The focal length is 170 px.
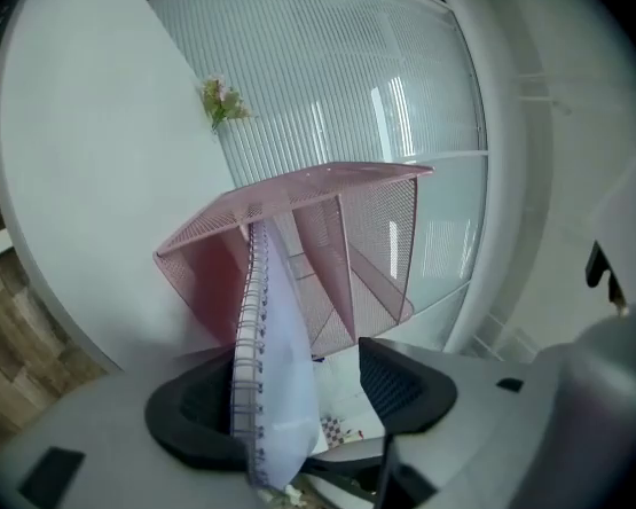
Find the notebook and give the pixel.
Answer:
[272, 382]

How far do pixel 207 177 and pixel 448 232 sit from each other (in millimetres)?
1270

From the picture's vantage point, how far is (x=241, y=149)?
50.1 centimetres

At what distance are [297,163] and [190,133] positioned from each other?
39.7 cm

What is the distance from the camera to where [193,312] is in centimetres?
14.7

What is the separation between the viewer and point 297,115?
0.512 m

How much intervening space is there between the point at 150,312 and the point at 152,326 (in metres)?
0.010

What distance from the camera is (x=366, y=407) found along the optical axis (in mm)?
1864

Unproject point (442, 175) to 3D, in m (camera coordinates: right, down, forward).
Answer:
(0.691, -0.426, 0.797)

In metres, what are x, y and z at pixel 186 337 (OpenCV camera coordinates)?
(-0.118, 0.077, 0.122)

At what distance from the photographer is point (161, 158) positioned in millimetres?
140

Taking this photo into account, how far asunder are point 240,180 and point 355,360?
1381mm

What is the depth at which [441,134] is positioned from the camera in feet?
2.318

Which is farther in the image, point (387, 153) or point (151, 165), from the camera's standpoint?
point (387, 153)

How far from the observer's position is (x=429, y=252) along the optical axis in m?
0.991

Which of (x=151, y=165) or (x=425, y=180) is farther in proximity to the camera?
(x=425, y=180)

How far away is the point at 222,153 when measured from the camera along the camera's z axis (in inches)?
18.53
